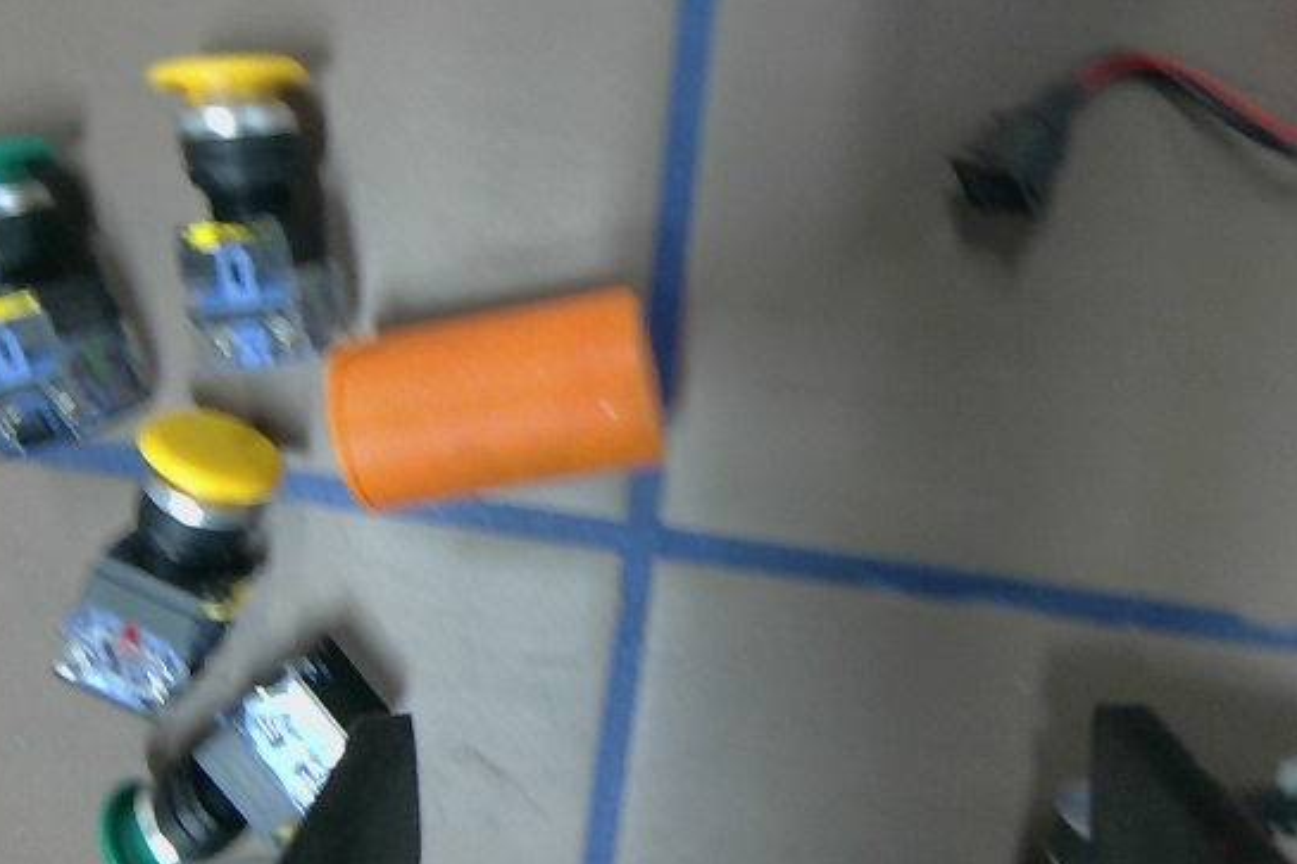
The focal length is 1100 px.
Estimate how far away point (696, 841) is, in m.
0.337
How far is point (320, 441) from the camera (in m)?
0.324
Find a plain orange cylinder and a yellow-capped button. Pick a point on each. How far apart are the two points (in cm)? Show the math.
Plain orange cylinder: pixel (534, 393), depth ≈ 27.8 cm
Yellow-capped button: pixel (210, 455), depth ≈ 29.7 cm
Offset in the image plane ≈ 9.1 cm
Depth offset = 29.7 - 27.8 = 1.9 cm
Distance = √(offset in the image plane² + depth offset²) = √(9.1² + 1.9²) = 9.3 cm
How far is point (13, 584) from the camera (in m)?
0.332
